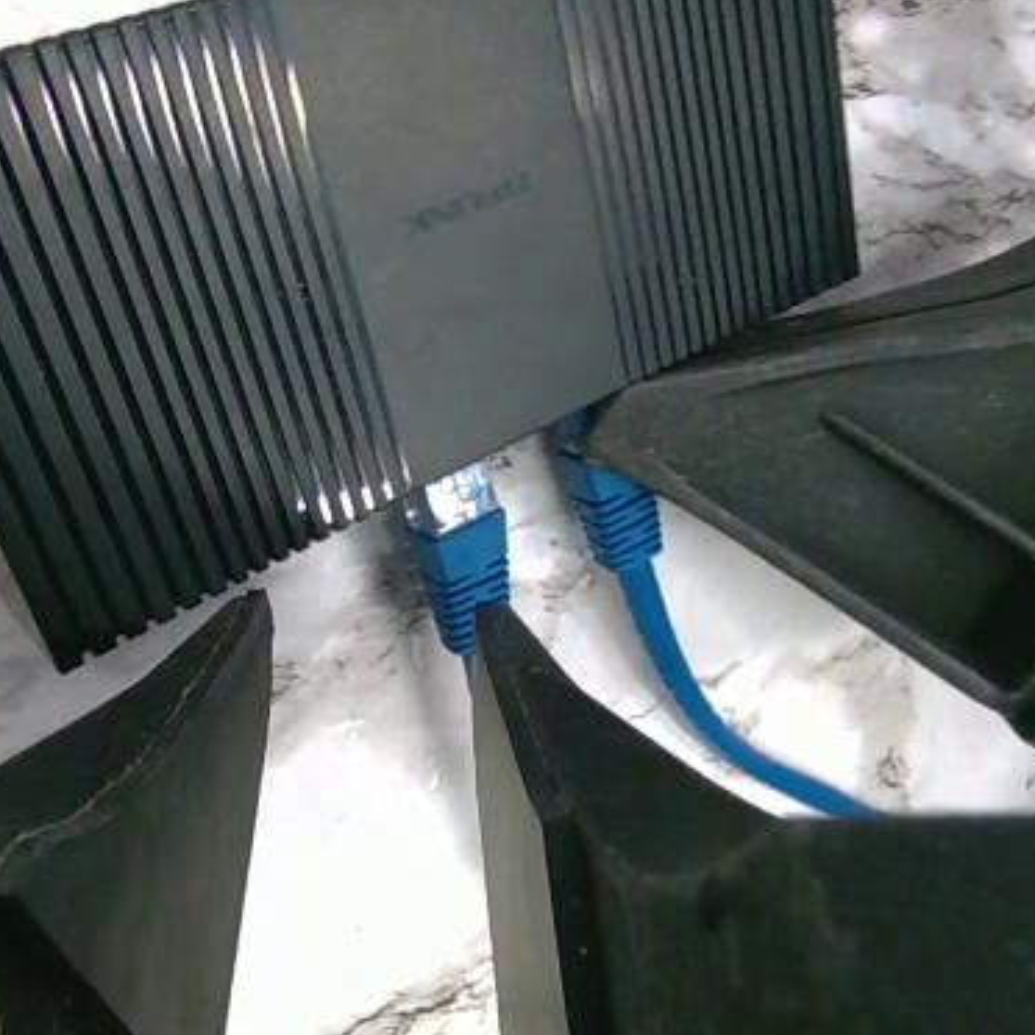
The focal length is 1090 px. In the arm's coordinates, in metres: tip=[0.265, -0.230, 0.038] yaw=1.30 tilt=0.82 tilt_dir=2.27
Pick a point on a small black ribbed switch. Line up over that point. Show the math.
Small black ribbed switch: pixel (354, 229)
Spot straight below the gripper: (296, 584)
Gap right in the image: about -0.004 m
Gap up in the image: about 0.053 m
Image right, in the arm's axes = (cos(yaw), sin(yaw)) = (cos(1.30), sin(1.30)) = (0.267, 0.964)
Image up, in the arm's axes = (-sin(yaw), cos(yaw)) = (-0.964, 0.267)
Move = gap right * image right + gap up * image up = -0.004 * (0.267, 0.964) + 0.053 * (-0.964, 0.267) = (-0.052, 0.010) m
New position = tip + move = (0.265, -0.230) + (-0.052, 0.010) = (0.213, -0.220) m
Length of the move = sqrt((-0.052)^2 + 0.010^2) = 0.053 m
Lined up already (within 0.02 m)? 0.053 >= 0.02, so no
